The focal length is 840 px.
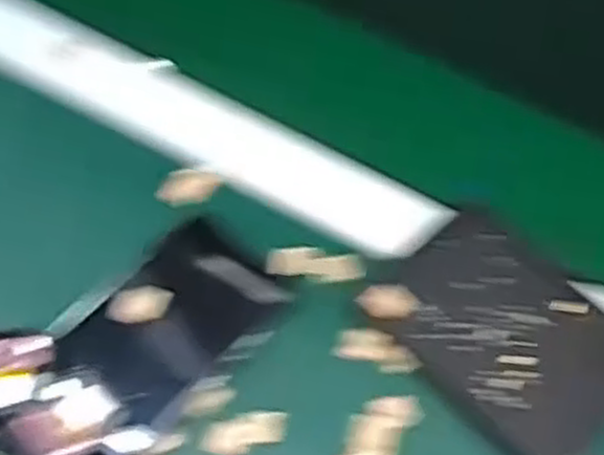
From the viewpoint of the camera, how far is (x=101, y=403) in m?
0.413

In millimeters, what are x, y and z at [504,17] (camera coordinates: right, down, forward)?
(202, -209, 837)

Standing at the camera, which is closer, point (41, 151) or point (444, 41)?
point (41, 151)

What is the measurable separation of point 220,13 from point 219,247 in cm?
33.0

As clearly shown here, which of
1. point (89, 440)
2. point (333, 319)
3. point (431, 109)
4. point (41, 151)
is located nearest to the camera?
point (89, 440)

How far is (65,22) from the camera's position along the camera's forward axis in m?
0.560

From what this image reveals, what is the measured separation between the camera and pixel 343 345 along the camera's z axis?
44.2cm

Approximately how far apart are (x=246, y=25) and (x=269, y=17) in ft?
0.076

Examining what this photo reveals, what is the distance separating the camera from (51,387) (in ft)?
1.374

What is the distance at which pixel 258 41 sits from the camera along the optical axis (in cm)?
75.7

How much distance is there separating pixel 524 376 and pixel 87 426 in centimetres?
21.8

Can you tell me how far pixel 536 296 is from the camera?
0.454m

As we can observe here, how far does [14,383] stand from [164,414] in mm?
75

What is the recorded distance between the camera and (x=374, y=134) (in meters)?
0.818

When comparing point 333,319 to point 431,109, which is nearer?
point 333,319

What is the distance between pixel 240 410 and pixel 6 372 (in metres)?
0.116

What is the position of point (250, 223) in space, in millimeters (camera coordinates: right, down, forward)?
(-28, -2, 475)

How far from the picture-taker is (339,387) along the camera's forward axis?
435mm

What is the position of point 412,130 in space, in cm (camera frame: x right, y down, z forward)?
(11.0, -9.5, 82.4)

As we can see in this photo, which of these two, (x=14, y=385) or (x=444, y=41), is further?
(x=444, y=41)

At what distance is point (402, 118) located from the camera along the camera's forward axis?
0.820 metres

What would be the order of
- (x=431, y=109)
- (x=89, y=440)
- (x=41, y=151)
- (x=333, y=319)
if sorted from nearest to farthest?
(x=89, y=440) < (x=333, y=319) < (x=41, y=151) < (x=431, y=109)
